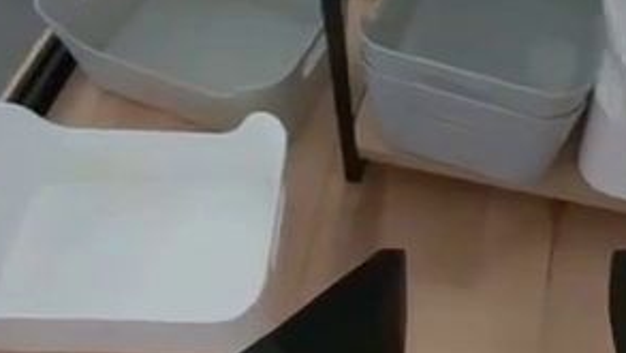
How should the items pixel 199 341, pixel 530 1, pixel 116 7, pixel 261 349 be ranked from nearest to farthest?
pixel 261 349 → pixel 199 341 → pixel 530 1 → pixel 116 7

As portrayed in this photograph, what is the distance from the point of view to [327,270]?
47.3 centimetres

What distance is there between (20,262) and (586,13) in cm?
43.2

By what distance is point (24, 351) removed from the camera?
0.467m

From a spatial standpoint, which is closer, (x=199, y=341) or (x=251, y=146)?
(x=199, y=341)

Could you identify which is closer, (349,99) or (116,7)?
(349,99)

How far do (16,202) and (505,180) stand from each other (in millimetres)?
321

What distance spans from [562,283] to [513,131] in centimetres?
12.1

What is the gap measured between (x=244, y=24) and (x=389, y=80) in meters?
0.236

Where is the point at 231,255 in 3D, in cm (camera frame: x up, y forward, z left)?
(-5.2, 47.8, 5.1)

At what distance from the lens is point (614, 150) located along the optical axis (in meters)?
0.380

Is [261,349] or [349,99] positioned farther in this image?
[349,99]

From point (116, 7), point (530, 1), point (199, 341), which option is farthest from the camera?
point (116, 7)

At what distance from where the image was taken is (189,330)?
397 mm

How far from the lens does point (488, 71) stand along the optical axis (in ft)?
1.594

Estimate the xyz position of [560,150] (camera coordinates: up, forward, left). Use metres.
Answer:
(0.017, 0.433, -0.162)

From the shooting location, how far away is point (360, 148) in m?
0.473

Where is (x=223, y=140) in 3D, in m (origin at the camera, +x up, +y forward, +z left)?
(0.024, 0.473, 0.056)

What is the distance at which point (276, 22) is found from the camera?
1.950 ft

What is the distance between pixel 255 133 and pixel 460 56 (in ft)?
0.521

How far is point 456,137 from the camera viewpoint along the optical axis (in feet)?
1.389

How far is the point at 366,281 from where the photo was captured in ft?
0.303

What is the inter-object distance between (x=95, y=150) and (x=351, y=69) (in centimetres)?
18.4
